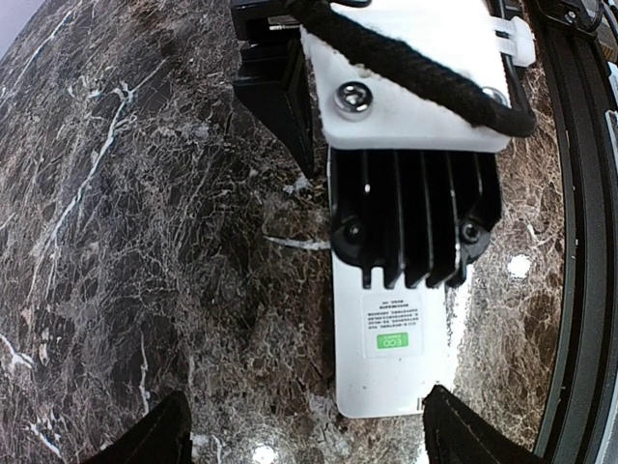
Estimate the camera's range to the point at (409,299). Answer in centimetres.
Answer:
about 14.8 centimetres
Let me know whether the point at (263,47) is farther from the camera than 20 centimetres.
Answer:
no
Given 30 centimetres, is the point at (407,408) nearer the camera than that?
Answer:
yes
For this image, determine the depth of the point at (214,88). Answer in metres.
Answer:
about 0.221 metres
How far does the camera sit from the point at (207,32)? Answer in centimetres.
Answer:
about 24.2 centimetres
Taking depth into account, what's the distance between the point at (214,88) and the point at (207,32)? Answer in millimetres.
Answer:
about 73 millimetres
